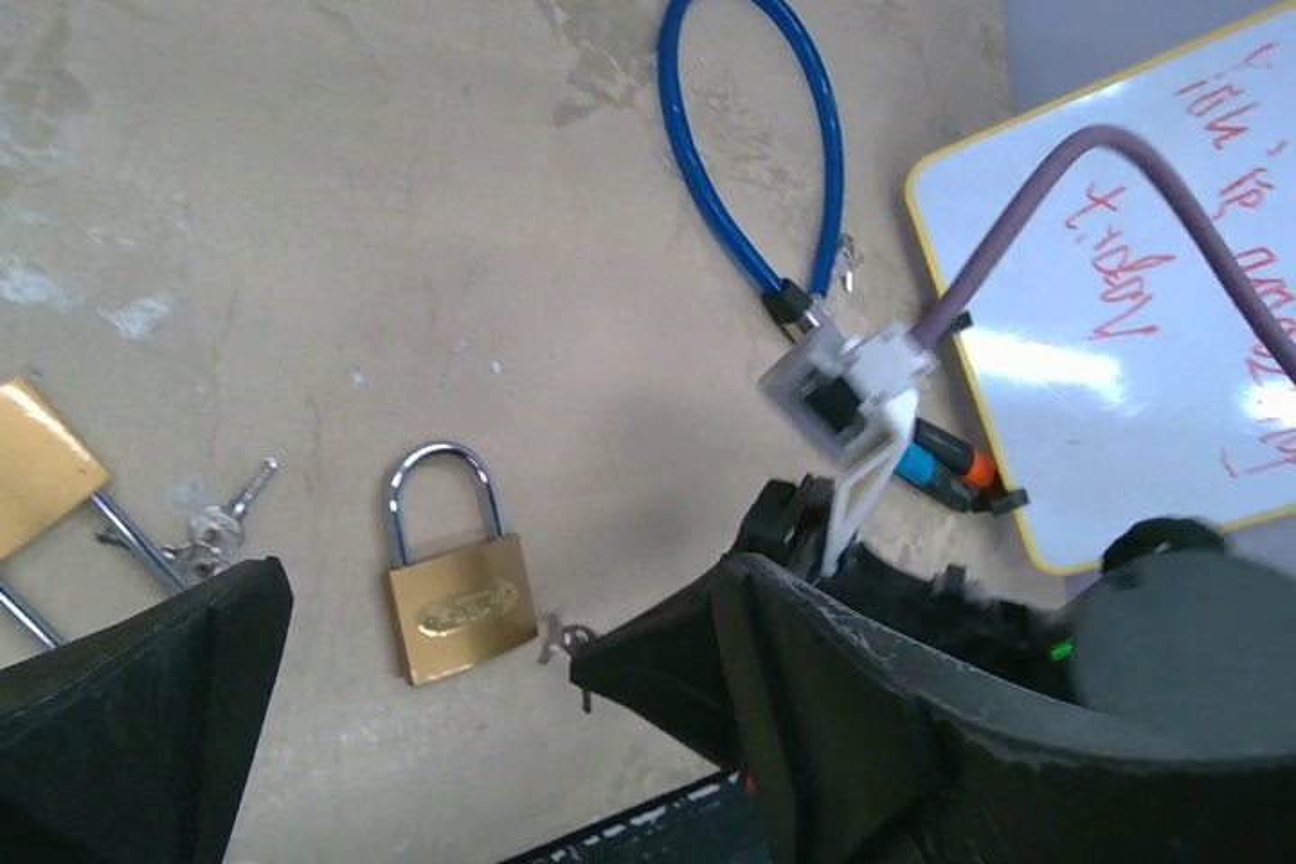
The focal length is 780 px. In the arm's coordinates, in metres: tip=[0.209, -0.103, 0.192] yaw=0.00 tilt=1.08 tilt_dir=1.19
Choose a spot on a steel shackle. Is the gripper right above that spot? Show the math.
Steel shackle: at (440, 449)
Where the gripper would land: (244, 551)
Offset right in the image: about 0.082 m
Offset up in the image: about 0.046 m
Image right, in the arm's axes = (cos(yaw), sin(yaw)) = (cos(0.00), sin(0.00)) = (1.000, 0.000)
Image up, in the arm's axes = (-sin(yaw), cos(yaw)) = (0.000, 1.000)
Move = offset right * image right + offset up * image up = 0.082 * (1.000, 0.000) + 0.046 * (0.000, 1.000) = (0.082, 0.046) m
Goal = tip + move = (0.209, -0.103) + (0.082, 0.046) = (0.291, -0.057) m
Distance to move = sqrt(0.082^2 + 0.046^2) = 0.094 m
Lined up (within 0.02 m)? 0.094 >= 0.02, so no
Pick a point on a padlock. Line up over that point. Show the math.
Padlock: at (461, 598)
Where the gripper would land: (244, 551)
Offset right in the image: about 0.089 m
Offset up in the image: about -0.020 m
Image right, in the arm's axes = (cos(yaw), sin(yaw)) = (cos(0.00), sin(0.00)) = (1.000, 0.000)
Image up, in the arm's axes = (-sin(yaw), cos(yaw)) = (0.000, 1.000)
Move = offset right * image right + offset up * image up = 0.089 * (1.000, 0.000) + (-0.020) * (0.000, 1.000) = (0.089, -0.020) m
Goal = tip + move = (0.209, -0.103) + (0.089, -0.020) = (0.298, -0.123) m
Distance to move = sqrt(0.089^2 + (-0.020)^2) = 0.091 m
Lined up before the move (within 0.02 m)? 0.091 >= 0.02, so no
